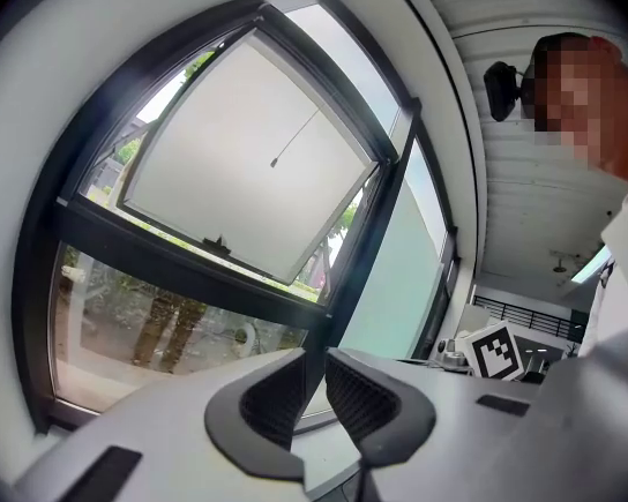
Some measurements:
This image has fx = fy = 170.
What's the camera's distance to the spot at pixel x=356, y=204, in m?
0.838 m.
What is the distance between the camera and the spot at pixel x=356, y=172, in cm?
It's about 84.4 cm away.
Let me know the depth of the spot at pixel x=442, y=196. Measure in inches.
Maybe 62.3 in.
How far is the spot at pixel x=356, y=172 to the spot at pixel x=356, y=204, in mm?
It's about 174 mm.
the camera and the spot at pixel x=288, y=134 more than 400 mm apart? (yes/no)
Yes
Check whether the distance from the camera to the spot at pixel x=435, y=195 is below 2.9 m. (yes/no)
Yes
